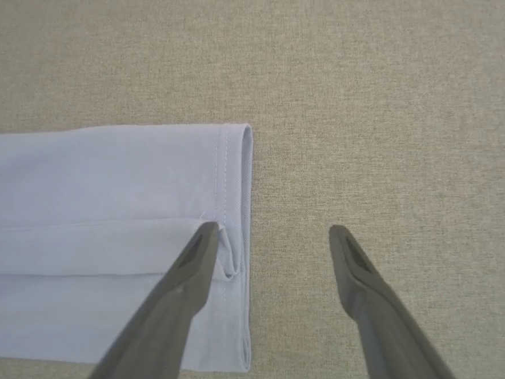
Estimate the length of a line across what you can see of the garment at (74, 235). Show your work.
True size ≈ 15.3 cm
Edge pixels: (74, 130), (74, 361)
Size in the image = 361 - 130 = 231 px
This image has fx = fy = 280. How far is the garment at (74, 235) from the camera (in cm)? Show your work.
Distance = focal length · true size / size in the image = 280 · 15.3 / 231 = 18.5 cm
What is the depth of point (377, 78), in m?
0.190
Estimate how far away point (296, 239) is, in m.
0.176
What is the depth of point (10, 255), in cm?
17.9
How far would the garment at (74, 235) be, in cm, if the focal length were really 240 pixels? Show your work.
Distance = focal length · true size / size in the image = 240 · 15.3 / 231 = 15.9 cm
